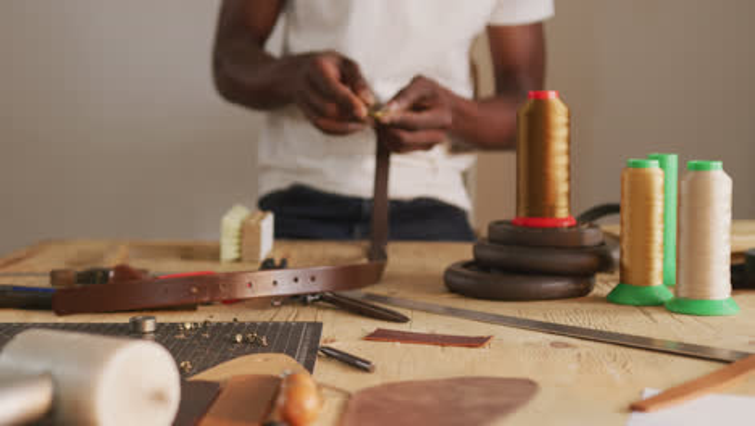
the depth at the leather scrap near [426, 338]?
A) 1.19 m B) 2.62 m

A

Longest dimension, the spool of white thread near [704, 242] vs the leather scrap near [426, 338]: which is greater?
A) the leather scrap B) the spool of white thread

B

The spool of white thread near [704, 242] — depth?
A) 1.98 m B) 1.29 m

B

